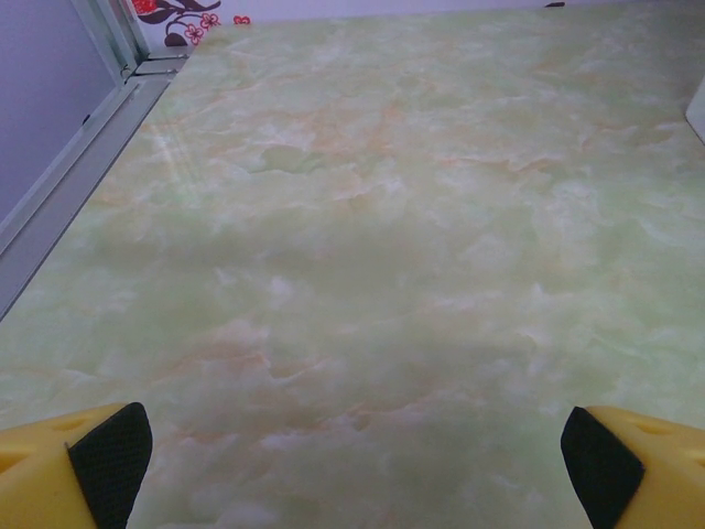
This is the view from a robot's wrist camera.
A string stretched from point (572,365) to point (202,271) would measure 0.17 metres.
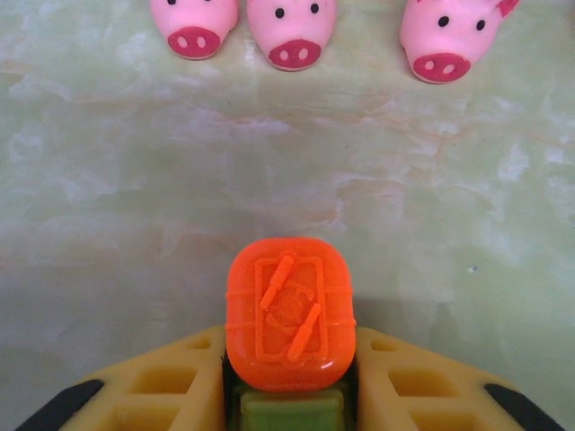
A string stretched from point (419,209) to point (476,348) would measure 0.04 metres.
